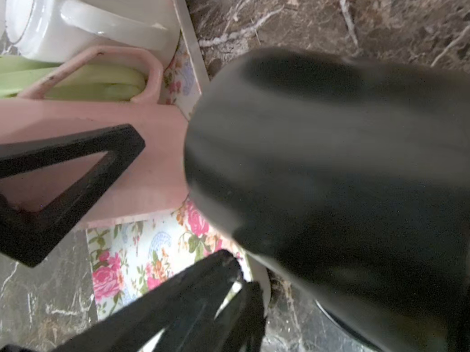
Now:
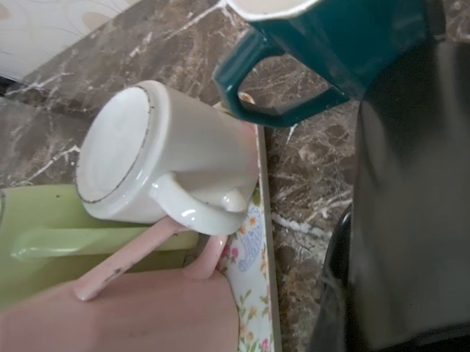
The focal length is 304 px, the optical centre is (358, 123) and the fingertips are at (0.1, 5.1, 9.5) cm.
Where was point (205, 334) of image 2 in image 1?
[159, 137]
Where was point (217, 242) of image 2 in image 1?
[154, 72]
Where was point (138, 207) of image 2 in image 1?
[61, 41]
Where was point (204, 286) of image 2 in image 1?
[154, 108]
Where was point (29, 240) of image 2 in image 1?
out of view
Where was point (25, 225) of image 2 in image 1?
out of view
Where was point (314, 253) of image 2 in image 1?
[234, 53]
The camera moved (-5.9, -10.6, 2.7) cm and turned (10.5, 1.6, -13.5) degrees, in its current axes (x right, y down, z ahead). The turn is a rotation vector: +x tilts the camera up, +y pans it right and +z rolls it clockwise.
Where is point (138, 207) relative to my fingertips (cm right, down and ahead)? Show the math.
Match in image 1: (61, 41)
Lens distortion: small
Corrected for the turn = (61, 41) rotated by (-10.5, -1.6, 13.5) degrees = (81, 31)
Parallax in y = 31 − 207 = -176 px
Pixels from centre = 31 − 123 = -92 px
Depth = (focal length × move down − pixels from centre × move ahead) / parallax = (304 × (-10.6) − (-92) × 2.7) / (-176) = (-3222.4 − (-248.4)) / (-176) = -2974 / (-176) = 16.9 cm
Right of the camera ≈ -12.3 cm
Down from the camera ≈ 4.4 cm
From the fingertips = (right, down, depth) − fingertips = (-12.3, 4.4, 16.9) − (0.1, 5.1, 9.5) = (-12.4, -0.7, 7.4) cm
Is that point where the fingertips would close? no
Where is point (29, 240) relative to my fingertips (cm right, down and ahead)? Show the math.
Match in image 1: out of view, so can't triangulate
Depth by eye ≈ 16.9 cm
Right of the camera ≈ -18.4 cm
Down from the camera ≈ 6.1 cm
From the fingertips = (right, down, depth) − fingertips = (-18.4, 6.1, 16.9) − (0.1, 5.1, 9.5) = (-18.5, 1.0, 7.4) cm
Is that point where the fingertips would close? no
